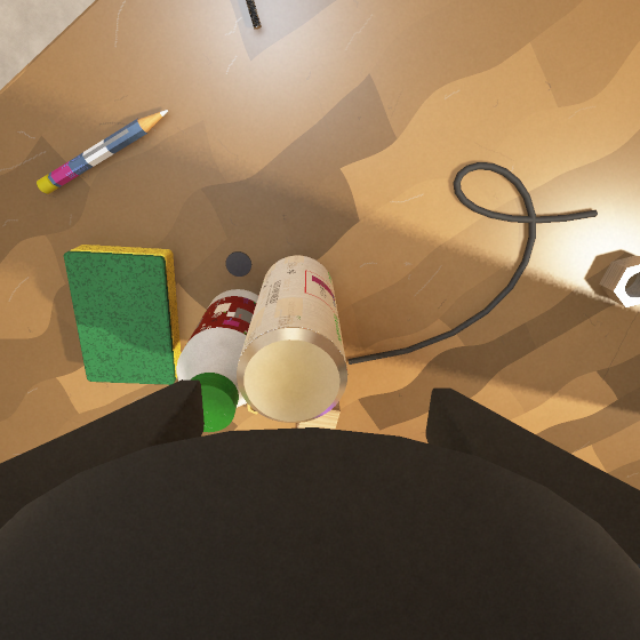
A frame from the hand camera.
Give the lateral move that would center the gripper on the can.
left 0.011 m

Give the lateral move that would center the gripper on the bottle.
a: left 0.057 m
b: right 0.057 m
a

Give the lateral move that would center the gripper on the coin.
a: left 0.061 m
b: right 0.061 m
a

Give the lateral move that would center the gripper on the pencil.
a: right 0.143 m
b: left 0.143 m
b

Give the lateral move that would center the gripper on the nut at (618, 279).
a: left 0.219 m
b: right 0.219 m
b

Give the lateral move that would center the gripper on the sponge at (125, 312).
a: left 0.139 m
b: right 0.139 m
a

